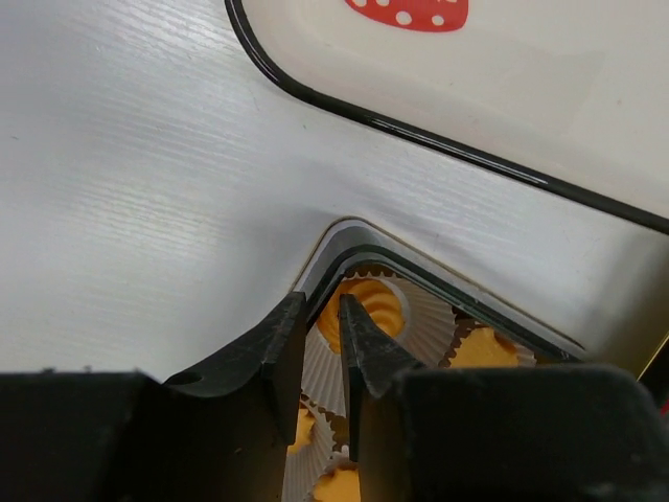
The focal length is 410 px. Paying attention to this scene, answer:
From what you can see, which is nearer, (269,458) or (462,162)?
(269,458)

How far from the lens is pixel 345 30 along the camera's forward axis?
0.160m

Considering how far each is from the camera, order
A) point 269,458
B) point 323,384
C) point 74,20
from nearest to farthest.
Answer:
point 269,458, point 74,20, point 323,384

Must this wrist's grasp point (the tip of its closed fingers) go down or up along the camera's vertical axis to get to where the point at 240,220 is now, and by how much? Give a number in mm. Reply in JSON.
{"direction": "up", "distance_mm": 33}

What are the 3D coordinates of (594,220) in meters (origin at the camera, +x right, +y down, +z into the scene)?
(0.128, -0.018, 0.202)

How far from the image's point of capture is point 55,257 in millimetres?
183

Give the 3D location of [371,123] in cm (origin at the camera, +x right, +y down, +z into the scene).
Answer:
(1.4, -5.3, 16.2)

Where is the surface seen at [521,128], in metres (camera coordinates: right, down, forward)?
(0.081, -0.057, 0.180)

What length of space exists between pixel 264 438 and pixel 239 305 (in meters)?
0.129

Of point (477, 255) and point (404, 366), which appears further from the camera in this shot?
point (477, 255)

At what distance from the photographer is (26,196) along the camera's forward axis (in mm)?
172

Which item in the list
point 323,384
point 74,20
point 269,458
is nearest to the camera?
point 269,458

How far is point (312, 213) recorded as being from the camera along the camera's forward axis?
0.615ft

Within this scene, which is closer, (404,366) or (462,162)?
(404,366)

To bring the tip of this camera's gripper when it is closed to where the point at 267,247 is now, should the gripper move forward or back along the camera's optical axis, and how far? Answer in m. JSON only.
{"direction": "forward", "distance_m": 0.042}

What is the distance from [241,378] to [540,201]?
0.175m

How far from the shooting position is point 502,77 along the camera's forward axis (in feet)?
0.562

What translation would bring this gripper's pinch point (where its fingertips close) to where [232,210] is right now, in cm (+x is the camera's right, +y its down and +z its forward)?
(-4.1, -3.7, 3.4)

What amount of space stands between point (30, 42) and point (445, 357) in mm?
216

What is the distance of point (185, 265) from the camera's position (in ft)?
0.625

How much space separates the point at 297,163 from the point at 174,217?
60 millimetres

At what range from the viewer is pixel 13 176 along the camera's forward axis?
0.169m

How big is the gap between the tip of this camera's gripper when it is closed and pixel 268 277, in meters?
0.055

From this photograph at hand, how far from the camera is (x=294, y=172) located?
180mm

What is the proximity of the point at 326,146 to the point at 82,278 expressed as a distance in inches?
5.05

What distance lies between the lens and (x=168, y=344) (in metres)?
0.205

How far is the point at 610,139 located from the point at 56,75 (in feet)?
0.777
